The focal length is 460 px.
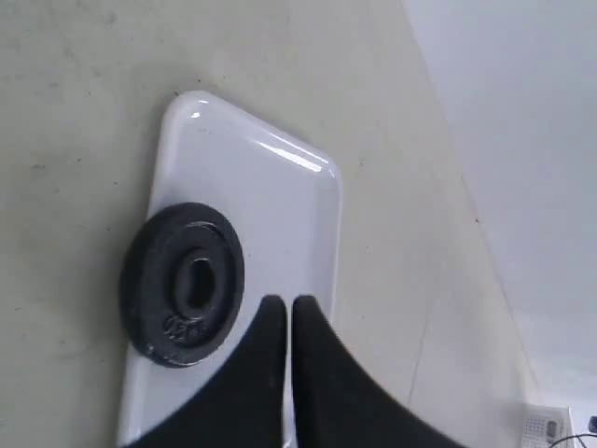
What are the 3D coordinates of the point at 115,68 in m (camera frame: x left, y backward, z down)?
(0.100, -0.255, -0.075)

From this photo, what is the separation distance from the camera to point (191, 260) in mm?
262

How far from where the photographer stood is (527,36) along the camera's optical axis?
0.542 metres

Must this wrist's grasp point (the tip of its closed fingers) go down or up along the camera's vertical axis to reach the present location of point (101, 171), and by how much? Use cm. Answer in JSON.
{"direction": "up", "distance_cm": 5.0}

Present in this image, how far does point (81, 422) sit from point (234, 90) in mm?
224

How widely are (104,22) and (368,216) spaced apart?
317 mm

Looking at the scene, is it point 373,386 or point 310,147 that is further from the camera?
point 310,147

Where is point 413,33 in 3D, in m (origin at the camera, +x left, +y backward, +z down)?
(-0.151, -0.599, -0.222)

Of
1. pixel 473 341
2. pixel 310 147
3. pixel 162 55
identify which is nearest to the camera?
pixel 162 55

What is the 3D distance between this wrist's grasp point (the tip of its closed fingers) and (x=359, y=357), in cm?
36.4

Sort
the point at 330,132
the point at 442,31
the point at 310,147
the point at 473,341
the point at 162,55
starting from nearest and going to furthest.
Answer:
the point at 162,55
the point at 310,147
the point at 330,132
the point at 442,31
the point at 473,341

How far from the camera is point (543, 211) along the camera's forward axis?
74.7 centimetres

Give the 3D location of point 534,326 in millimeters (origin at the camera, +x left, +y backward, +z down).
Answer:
(-508, -995, 261)

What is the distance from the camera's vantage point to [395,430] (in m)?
0.063

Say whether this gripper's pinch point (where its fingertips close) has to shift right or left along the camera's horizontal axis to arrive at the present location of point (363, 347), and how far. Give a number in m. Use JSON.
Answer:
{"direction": "right", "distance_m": 0.067}

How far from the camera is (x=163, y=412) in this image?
0.269 meters

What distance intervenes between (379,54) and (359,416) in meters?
0.505

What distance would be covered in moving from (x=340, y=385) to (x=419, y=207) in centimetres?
54.5

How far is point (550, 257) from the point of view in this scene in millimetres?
821

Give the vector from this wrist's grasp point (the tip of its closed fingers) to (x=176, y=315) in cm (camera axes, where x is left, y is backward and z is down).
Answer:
(6.6, -13.6, 3.0)

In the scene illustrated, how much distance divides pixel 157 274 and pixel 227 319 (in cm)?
6.6

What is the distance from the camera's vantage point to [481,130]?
676 millimetres

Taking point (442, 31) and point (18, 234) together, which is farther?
point (442, 31)

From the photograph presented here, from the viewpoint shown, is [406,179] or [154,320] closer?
[154,320]

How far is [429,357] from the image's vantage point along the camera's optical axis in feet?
1.975

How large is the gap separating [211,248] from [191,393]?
9.1cm

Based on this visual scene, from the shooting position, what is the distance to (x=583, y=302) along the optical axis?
88.0cm
